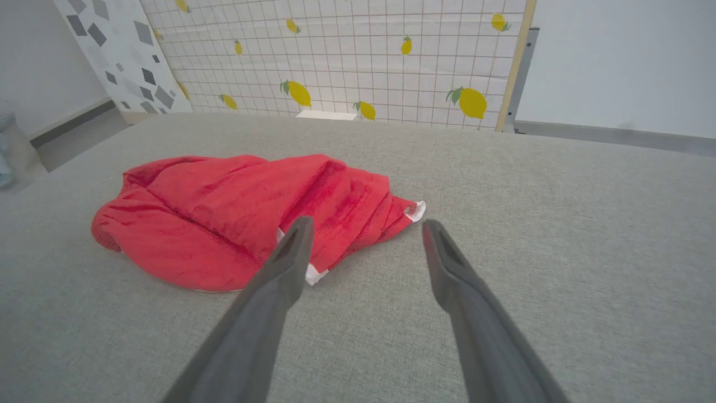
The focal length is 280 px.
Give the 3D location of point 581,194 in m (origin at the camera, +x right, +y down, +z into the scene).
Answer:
(0.216, -0.006, 0.260)

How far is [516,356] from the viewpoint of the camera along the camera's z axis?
58 mm

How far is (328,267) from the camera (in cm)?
19.3

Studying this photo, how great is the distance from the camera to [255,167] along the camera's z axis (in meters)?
0.244

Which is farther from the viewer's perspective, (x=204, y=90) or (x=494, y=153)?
(x=204, y=90)

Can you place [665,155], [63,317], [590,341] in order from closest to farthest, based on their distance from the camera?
[590,341], [63,317], [665,155]

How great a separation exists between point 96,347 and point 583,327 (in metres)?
0.338

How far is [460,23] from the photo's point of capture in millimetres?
700

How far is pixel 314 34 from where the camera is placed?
0.847 m

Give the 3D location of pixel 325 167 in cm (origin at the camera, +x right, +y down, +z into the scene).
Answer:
(-2.5, -2.7, 22.0)

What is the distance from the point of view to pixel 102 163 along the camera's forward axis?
40.2cm

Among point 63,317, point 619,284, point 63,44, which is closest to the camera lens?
point 619,284

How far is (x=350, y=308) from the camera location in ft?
0.637

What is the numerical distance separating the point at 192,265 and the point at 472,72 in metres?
0.823

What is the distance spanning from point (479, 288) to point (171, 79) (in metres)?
1.468

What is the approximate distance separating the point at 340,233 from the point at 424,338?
0.089 meters

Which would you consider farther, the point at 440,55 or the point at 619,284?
the point at 440,55

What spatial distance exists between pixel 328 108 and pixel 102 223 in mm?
869

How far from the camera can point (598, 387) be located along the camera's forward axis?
0.145 meters

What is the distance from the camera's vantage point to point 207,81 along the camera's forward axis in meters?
1.108

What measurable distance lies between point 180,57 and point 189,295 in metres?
1.217

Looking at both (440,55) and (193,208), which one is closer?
(193,208)

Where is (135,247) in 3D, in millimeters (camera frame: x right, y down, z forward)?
(-173, 36, 212)
